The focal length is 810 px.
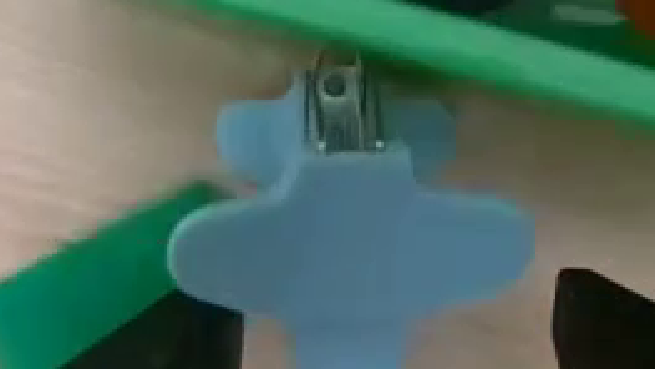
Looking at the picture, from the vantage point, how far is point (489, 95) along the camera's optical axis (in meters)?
0.130

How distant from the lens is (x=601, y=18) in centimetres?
12.1

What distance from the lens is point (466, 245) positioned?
0.305 ft

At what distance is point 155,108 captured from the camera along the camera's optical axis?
128 mm

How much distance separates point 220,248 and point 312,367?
21mm

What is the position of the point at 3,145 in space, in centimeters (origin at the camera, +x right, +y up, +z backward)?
(-5.1, 0.6, -12.7)

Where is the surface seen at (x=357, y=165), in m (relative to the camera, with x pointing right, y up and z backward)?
(0.003, 0.002, -0.089)

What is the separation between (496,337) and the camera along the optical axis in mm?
127

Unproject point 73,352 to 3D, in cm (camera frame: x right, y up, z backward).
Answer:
(-3.8, -2.5, -12.1)

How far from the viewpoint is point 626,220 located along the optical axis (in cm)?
12.9

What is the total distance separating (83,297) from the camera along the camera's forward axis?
123mm

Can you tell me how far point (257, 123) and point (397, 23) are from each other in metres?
0.048

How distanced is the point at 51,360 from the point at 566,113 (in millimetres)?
89

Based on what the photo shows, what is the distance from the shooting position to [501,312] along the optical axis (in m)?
0.127

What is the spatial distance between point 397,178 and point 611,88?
2.6cm

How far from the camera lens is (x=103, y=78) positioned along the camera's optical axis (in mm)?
128
